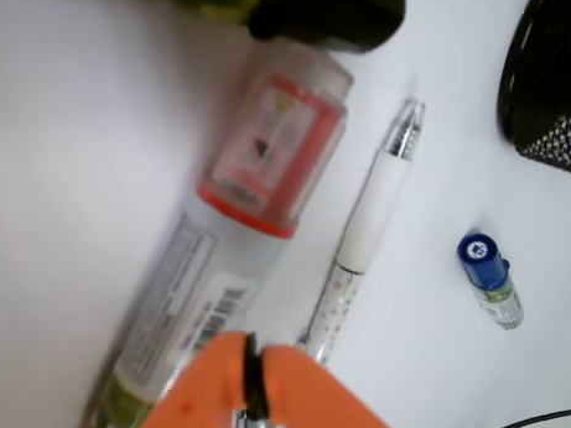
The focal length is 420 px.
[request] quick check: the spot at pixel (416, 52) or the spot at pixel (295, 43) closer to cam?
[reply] The spot at pixel (295, 43).
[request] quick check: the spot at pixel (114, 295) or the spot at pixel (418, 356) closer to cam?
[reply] The spot at pixel (114, 295).
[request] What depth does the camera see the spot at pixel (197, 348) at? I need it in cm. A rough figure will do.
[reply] 8 centimeters.
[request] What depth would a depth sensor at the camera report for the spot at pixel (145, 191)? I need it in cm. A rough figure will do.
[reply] 8 centimeters.
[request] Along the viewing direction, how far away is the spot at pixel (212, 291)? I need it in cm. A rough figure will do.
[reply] 8 centimeters.
